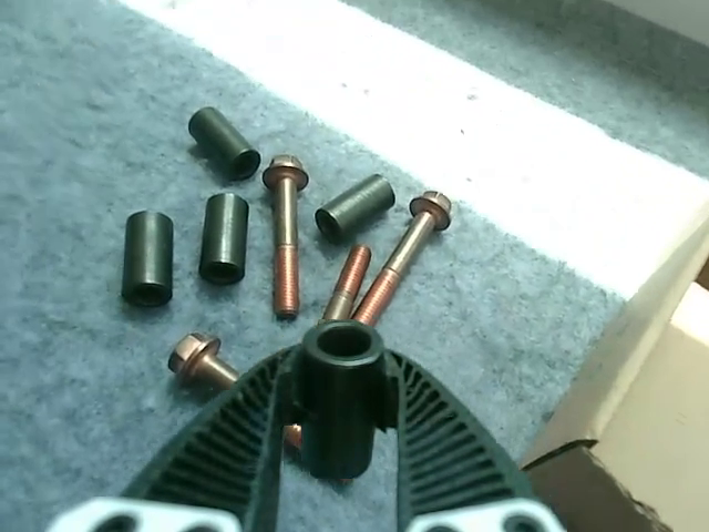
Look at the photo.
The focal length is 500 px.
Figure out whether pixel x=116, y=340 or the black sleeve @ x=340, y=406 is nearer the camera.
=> black sleeve @ x=340, y=406
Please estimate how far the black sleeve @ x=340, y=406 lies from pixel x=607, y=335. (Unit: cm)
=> 14.1
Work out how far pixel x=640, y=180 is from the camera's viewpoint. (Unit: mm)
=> 273
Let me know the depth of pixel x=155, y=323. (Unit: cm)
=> 19.0
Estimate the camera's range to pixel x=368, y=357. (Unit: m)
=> 0.109
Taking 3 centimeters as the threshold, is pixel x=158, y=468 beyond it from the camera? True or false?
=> true
